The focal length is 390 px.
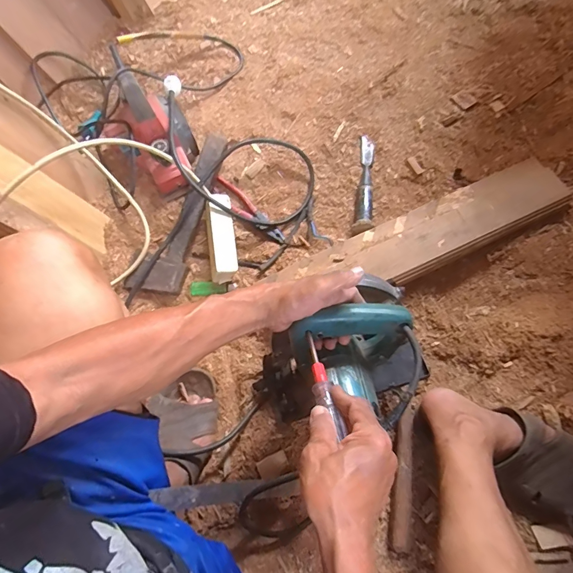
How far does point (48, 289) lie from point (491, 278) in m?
0.72

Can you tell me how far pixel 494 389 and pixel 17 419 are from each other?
68.4cm

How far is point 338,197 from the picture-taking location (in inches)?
31.48

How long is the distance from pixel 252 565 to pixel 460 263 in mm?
635

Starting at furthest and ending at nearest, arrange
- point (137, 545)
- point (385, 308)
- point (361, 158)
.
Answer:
point (361, 158)
point (385, 308)
point (137, 545)

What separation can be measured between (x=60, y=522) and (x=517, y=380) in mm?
683

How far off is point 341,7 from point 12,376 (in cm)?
111.9

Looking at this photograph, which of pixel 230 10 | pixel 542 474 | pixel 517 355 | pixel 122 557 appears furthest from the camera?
pixel 230 10

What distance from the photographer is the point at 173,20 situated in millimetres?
968

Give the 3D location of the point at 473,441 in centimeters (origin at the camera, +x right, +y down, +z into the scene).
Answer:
(25.2, 20.9, 52.8)

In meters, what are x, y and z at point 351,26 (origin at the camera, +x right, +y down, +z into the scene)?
(0.164, -0.657, 0.986)

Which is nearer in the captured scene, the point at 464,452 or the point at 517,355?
the point at 464,452

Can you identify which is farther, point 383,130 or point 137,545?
point 383,130

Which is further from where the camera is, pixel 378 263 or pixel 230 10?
pixel 230 10

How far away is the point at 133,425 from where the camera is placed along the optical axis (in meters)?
0.43

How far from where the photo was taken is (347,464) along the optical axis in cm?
32.4

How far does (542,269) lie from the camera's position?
0.74m

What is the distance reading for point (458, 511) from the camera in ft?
1.48

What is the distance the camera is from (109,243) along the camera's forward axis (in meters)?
0.75

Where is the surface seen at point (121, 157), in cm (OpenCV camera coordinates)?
(-36.1, -28.2, 85.4)

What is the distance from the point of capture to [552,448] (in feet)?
1.88

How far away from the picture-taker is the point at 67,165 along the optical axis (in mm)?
723

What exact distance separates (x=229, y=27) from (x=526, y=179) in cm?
77.3
